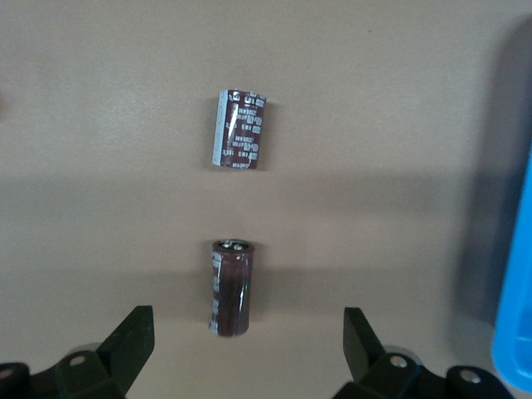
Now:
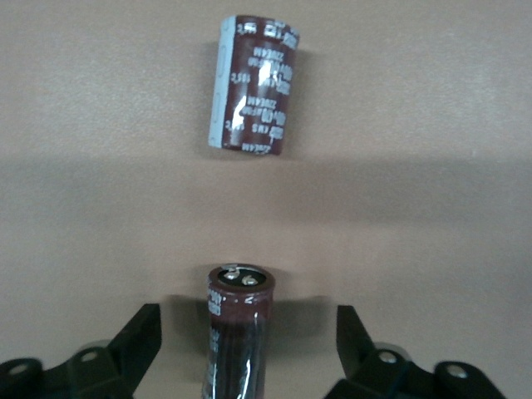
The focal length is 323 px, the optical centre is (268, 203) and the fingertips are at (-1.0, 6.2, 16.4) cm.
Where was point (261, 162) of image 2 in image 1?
[245, 173]
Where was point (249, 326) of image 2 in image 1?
[238, 275]
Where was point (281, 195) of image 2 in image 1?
[258, 194]
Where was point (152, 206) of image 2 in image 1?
[174, 202]
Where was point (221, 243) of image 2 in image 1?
[219, 225]
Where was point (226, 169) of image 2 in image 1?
[223, 178]
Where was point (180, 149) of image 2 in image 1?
[193, 164]
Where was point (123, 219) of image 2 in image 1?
[154, 210]
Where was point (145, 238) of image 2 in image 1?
[169, 222]
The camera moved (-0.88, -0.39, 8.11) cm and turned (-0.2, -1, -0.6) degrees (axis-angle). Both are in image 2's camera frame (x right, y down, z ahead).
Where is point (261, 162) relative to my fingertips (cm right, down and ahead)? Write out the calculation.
In image 1: (245, 173)
Lens distortion: small
Corrected for the turn = (245, 173) rotated by (0.2, 1, 0.6) degrees = (251, 172)
Disparity in x = 251 − 261 = -10 px
Pixels from centre = 251 − 268 = -17 px
Depth = (focal length × move right − pixels from centre × move ahead) / disparity = (323 × (-0.88) − (-17) × 8.11) / (-10) = (-284.24 − (-137.87)) / (-10) = -146.37 / (-10) = 14.6 cm
Right of the camera = (x − centre x) × depth / focal length = (261 − 268) × 14.6 / 323 = -0.3 cm
Down from the camera = (y − centre y) × depth / focal length = (162 − 203) × 14.6 / 323 = -1.9 cm
Offset = (right, down, depth) − fingertips = (-0.3, -1.9, 14.6) − (-1.0, 6.2, 16.4) = (0.7, -8.1, -1.8) cm
Between the fingers? no
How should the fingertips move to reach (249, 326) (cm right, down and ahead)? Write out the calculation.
In image 1: (238, 275)
Lens distortion: small
Corrected for the turn = (238, 275) rotated by (0.2, 1, 0.6) degrees = (243, 273)
Disparity in y = 273 − 326 = -53 px
Pixels from centre = 273 − 203 = 70 px
Depth = (focal length × move down − pixels from centre × move ahead) / disparity = (323 × (-0.39) − 70 × 8.11) / (-53) = (-125.97 − 567.7) / (-53) = -693.67 / (-53) = 13.1 cm
Right of the camera = (x − centre x) × depth / focal length = (249 − 268) × 13.1 / 323 = -0.8 cm
Down from the camera = (y − centre y) × depth / focal length = (326 − 203) × 13.1 / 323 = 5.0 cm
Offset = (right, down, depth) − fingertips = (-0.8, 5.0, 13.1) − (-1.0, 6.2, 16.4) = (0.2, -1.2, -3.3) cm
Between the fingers? maybe
